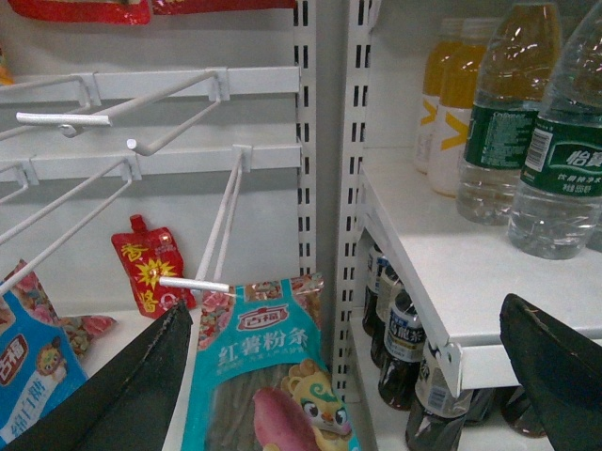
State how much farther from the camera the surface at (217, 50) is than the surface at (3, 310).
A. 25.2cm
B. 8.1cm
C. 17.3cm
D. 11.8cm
D. 11.8cm
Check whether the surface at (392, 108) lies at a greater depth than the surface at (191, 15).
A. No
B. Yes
B. Yes
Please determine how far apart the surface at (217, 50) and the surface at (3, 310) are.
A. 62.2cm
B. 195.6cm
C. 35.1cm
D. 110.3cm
C. 35.1cm
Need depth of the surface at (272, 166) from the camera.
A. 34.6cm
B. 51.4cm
B. 51.4cm
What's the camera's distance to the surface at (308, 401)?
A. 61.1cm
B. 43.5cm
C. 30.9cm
B. 43.5cm
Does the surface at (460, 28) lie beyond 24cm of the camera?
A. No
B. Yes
B. Yes
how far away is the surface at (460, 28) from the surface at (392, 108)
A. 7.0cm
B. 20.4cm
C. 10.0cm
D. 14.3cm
D. 14.3cm
